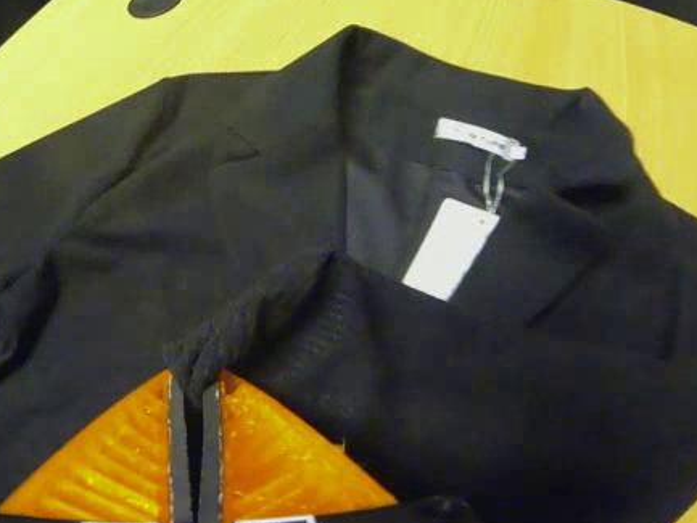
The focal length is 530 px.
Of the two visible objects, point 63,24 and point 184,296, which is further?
point 63,24

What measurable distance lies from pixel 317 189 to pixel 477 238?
0.08 metres

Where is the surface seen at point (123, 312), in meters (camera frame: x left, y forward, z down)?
(0.097, 0.219, 0.027)

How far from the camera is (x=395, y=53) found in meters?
0.28

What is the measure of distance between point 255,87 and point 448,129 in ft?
0.35

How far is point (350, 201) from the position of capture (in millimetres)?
242

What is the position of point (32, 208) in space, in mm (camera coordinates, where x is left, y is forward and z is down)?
(162, 240, -30)

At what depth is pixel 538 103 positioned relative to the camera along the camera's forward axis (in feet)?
0.84

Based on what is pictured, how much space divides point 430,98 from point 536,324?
137 mm

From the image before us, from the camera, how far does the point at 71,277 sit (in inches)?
8.90

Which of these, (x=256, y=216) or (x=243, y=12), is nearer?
(x=256, y=216)

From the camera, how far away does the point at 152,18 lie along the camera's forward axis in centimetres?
31.8

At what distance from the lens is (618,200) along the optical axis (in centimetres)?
23.5

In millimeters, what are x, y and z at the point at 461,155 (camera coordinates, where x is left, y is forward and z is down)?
(-56, 248, -55)

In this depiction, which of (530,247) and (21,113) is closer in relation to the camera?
(530,247)

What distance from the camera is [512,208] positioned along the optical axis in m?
0.24

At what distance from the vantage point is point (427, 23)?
12.02 inches

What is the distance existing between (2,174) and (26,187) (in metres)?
0.03

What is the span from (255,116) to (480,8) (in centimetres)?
18.0

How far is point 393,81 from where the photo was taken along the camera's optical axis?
270 millimetres

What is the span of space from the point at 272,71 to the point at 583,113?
0.571 ft
